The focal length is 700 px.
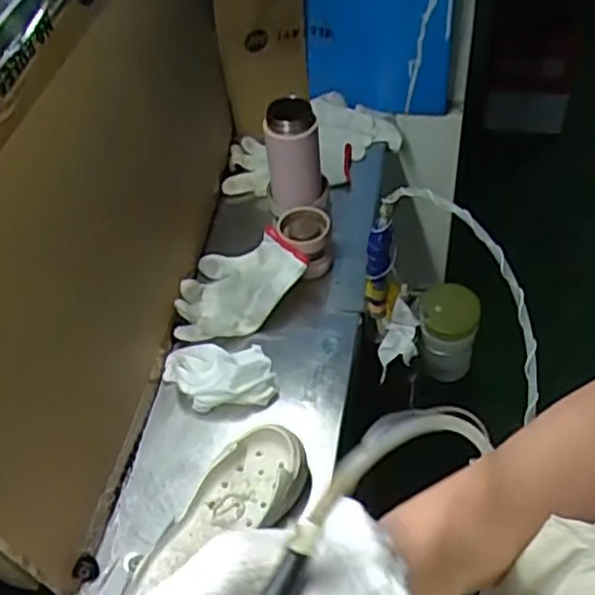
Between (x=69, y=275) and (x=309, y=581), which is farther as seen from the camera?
(x=69, y=275)

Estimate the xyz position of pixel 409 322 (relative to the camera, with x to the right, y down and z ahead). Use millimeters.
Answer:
(144, 32, 895)

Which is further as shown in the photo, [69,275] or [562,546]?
[69,275]

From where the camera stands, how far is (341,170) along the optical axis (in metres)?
1.05

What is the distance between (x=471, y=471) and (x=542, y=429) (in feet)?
0.15

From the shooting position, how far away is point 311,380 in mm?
800

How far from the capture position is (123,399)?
0.78 metres

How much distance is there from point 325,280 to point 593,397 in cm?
56.6

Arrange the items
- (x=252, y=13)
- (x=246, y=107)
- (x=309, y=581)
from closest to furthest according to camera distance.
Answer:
1. (x=309, y=581)
2. (x=252, y=13)
3. (x=246, y=107)

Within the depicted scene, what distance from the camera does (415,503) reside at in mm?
313

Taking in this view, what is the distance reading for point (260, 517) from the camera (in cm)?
67.0

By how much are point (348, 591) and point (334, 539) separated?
22 mm

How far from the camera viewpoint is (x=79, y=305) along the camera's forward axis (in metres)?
0.80

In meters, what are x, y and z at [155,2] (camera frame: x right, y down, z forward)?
(-0.160, -0.332, 0.799)

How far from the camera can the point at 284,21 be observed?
38.40 inches

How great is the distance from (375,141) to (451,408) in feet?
2.73

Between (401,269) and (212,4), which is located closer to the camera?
(212,4)

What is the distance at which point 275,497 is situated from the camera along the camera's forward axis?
2.220 ft

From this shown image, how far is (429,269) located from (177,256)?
1.542 feet

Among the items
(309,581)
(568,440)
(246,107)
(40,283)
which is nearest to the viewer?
(309,581)

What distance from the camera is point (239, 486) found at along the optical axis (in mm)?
686

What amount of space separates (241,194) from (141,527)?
51.4 cm

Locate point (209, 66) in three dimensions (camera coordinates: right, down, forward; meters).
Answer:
(-0.122, -0.319, 0.978)
